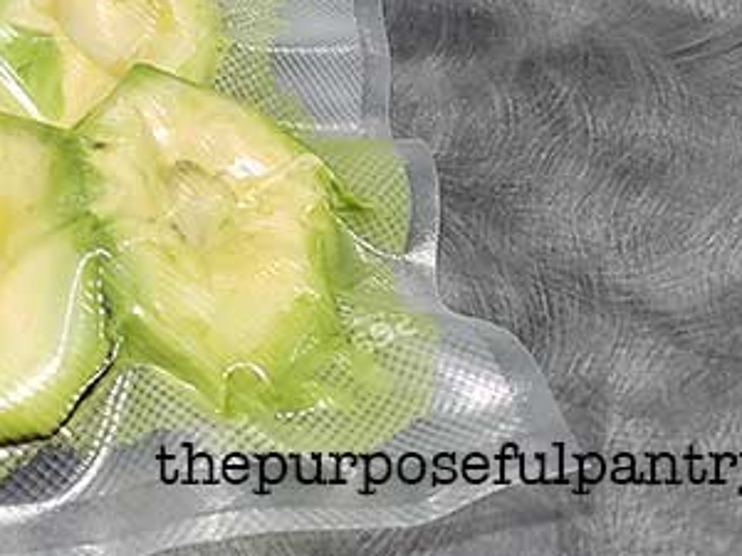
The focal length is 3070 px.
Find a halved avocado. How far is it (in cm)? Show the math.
Pixel: (216, 243)
Edges: (137, 70), (290, 408)
Apparent size = √((290 - 137)² + (408 - 70)²) = 371 px
Actual size ≈ 8.3 cm
Depth = focal length × actual size / apparent size = 3070 × 8.3 / 371 = 68.7 cm
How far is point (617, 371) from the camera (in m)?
0.69
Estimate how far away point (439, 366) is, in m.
0.68
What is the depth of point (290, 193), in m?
0.69
